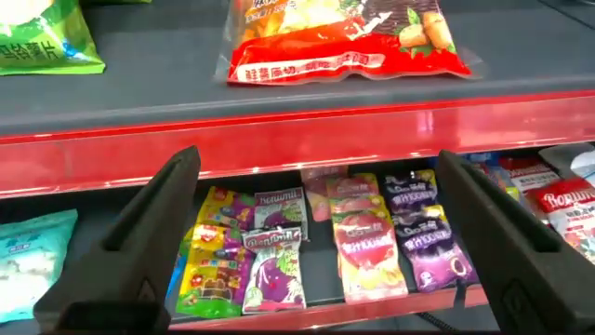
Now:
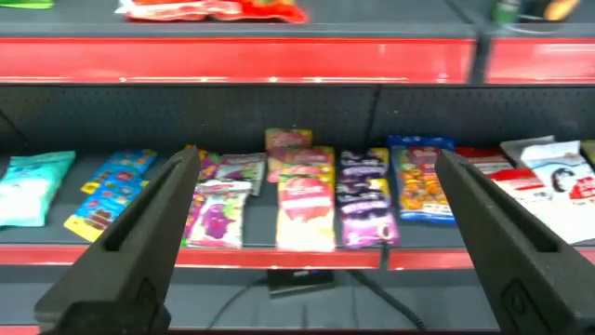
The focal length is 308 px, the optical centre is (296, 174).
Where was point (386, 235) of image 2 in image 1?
[460, 271]
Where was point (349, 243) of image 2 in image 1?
[423, 285]
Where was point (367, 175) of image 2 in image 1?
[420, 202]
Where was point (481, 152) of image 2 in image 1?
[521, 162]
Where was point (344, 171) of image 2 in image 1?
[394, 200]
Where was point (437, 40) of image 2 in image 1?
out of view
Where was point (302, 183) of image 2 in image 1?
[359, 222]
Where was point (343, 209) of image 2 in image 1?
[406, 245]
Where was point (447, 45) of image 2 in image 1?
out of view
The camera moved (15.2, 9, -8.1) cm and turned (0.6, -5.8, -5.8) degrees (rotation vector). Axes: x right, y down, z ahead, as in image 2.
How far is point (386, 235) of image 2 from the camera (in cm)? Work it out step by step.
Match in image 1: (460, 271)
Lens distortion: small
With the camera's turn undone = (460, 271) rotated by (-0.6, 5.8, 5.8) degrees = (491, 299)
Parallax in x = 491 - 386 = 105 px
Pixels from centre = 491 - 296 = 195 px
Depth = (focal length × move right - pixels from centre × move ahead) / parallax = (308 × 15.2 - 195 × (-8.1)) / 105 = (4681.6 - (-1579.5)) / 105 = 6261.1 / 105 = 59.6 cm
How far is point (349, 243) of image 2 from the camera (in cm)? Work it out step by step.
Match in image 1: (423, 285)
Lens distortion: small
With the camera's turn undone = (423, 285) rotated by (-0.6, 5.8, 5.8) degrees = (449, 309)
Parallax in x = 449 - 349 = 100 px
Pixels from centre = 449 - 296 = 153 px
Depth = (focal length × move right - pixels from centre × move ahead) / parallax = (308 × 15.2 - 153 × (-8.1)) / 100 = (4681.6 - (-1239.3)) / 100 = 5920.9 / 100 = 59.2 cm
